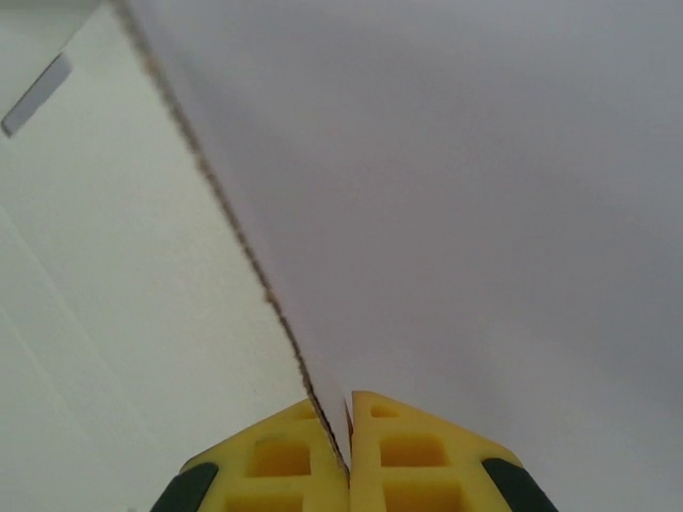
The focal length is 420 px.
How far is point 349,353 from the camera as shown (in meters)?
0.219

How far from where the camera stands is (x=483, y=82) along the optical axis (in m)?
0.253

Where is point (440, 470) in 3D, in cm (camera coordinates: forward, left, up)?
(6.0, -1.4, -3.2)

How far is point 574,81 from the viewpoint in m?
0.246

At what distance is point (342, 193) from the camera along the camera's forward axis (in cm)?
24.4

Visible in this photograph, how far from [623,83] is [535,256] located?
121 mm

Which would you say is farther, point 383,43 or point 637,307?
point 383,43

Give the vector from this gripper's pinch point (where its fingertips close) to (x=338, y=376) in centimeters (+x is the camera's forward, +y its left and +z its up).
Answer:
(12.4, 0.4, -2.7)

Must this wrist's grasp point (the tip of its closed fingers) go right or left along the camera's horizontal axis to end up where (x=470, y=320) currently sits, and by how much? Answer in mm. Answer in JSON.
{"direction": "right", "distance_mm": 65}

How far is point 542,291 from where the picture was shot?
0.216 metres

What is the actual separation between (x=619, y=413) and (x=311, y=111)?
9.23 inches

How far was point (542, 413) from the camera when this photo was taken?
20.1cm

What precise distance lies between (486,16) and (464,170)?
0.110 m

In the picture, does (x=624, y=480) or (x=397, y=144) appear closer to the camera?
(x=624, y=480)

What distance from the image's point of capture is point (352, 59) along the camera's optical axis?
0.269m

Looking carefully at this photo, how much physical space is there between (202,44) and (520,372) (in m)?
0.287

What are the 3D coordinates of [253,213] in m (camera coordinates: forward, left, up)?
(0.248, 0.054, 0.025)

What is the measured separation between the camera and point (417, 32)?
0.881 feet

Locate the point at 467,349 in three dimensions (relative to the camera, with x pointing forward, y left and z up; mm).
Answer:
(213, -63, -48)

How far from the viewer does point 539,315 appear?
0.213 metres

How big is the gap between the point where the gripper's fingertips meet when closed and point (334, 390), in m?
0.127

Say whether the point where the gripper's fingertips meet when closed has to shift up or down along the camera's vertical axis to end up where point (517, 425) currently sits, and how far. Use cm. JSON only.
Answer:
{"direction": "down", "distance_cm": 4.7}

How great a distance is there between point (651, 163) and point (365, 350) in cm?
18.8

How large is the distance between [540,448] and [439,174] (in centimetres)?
15.1
